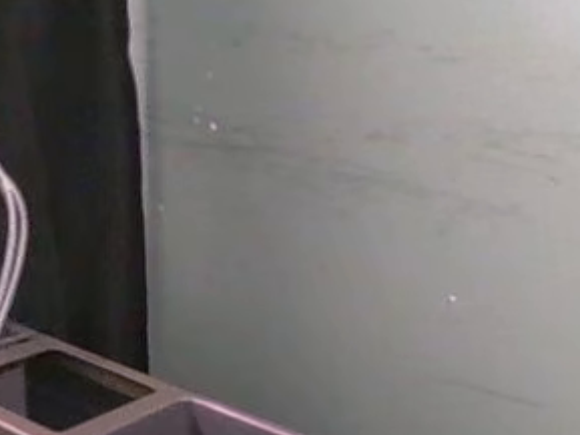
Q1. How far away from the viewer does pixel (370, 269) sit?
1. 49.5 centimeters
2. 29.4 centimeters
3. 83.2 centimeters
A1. 3. 83.2 centimeters

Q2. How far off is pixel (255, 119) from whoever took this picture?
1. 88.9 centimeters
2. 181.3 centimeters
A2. 1. 88.9 centimeters

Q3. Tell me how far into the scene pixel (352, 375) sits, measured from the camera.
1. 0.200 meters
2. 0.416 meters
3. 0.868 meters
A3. 3. 0.868 meters

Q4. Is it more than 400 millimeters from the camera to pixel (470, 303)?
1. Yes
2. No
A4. 1. Yes

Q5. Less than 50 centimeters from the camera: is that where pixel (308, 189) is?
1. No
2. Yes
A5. 1. No

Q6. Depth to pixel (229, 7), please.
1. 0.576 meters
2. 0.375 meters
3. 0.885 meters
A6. 3. 0.885 meters

